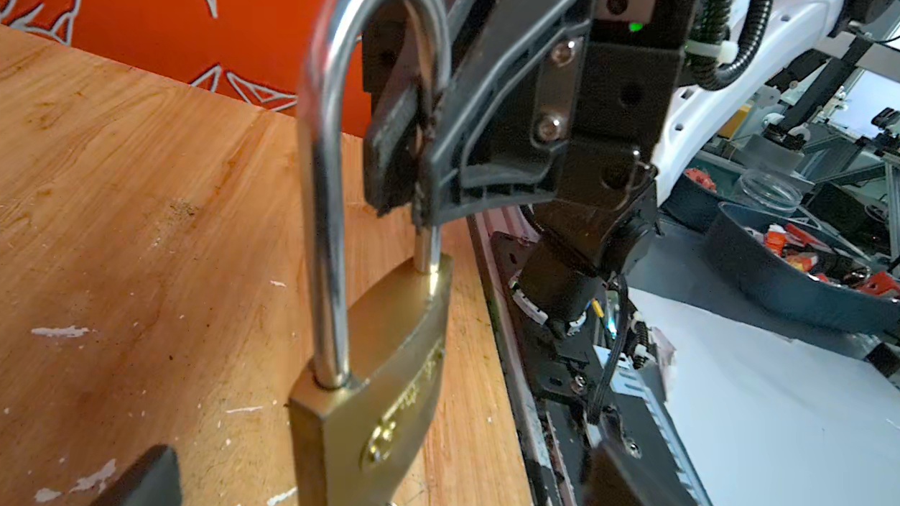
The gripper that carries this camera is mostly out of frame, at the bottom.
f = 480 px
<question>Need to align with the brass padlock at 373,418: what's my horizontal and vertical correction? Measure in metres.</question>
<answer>left: 0.000 metres, up: 0.007 metres</answer>
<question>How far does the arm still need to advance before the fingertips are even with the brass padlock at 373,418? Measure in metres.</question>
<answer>0.006 metres</answer>
